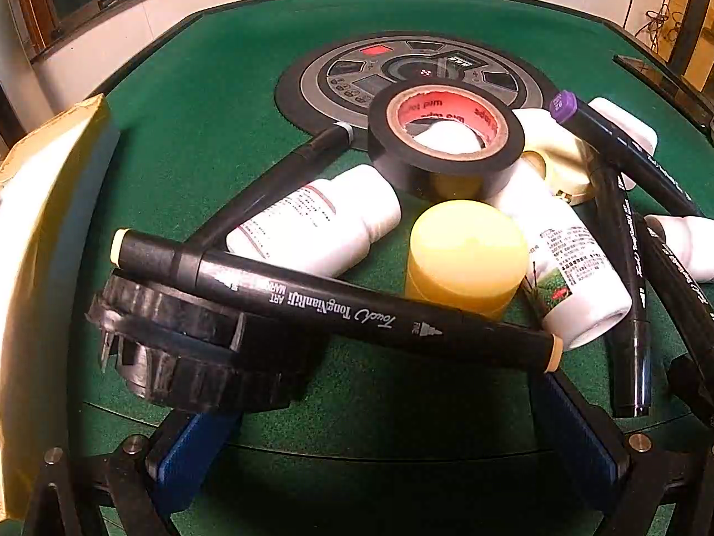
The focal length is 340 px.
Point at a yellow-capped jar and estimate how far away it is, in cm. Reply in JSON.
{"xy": [461, 255], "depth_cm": 9.8}
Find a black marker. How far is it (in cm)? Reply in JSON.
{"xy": [336, 306], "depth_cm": 7.3}
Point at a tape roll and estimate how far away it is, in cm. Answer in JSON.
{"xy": [445, 139], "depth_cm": 11.6}
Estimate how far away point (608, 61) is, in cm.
31.7
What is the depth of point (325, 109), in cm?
20.3
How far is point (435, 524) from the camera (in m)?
0.086
